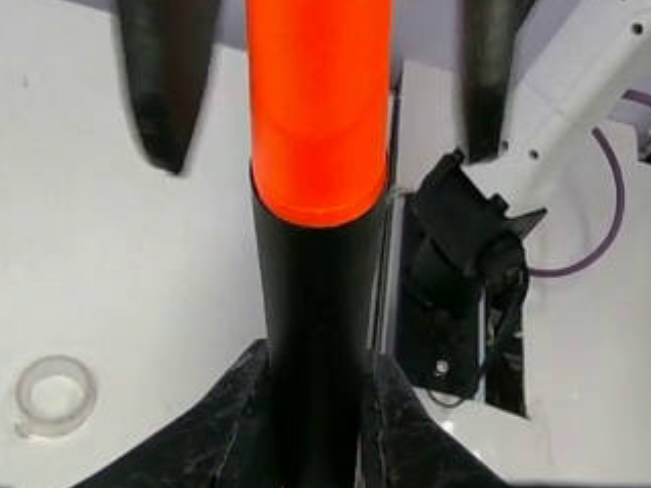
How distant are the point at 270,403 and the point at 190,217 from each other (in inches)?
22.27

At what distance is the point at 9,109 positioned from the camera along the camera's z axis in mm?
697

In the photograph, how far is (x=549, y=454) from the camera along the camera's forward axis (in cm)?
61.9

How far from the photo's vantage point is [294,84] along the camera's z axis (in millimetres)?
85

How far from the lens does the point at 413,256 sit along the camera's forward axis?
67.7 centimetres

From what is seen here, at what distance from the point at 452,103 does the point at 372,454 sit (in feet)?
2.537

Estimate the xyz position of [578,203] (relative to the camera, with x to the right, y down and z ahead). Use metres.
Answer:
(0.257, -0.041, 0.808)

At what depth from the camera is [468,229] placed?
0.573 m

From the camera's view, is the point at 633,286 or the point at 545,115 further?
the point at 633,286

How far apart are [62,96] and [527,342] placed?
0.461 m

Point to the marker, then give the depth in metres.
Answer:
[313, 66], 0.083 metres

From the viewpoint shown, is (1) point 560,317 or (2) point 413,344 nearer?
(2) point 413,344

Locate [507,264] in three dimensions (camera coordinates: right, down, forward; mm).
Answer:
(133, 15, 583)

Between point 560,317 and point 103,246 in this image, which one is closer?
point 103,246

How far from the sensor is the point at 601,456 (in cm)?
63.0

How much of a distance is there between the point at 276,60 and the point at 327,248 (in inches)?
1.01

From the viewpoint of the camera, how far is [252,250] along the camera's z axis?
67.0cm

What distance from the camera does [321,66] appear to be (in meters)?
0.083
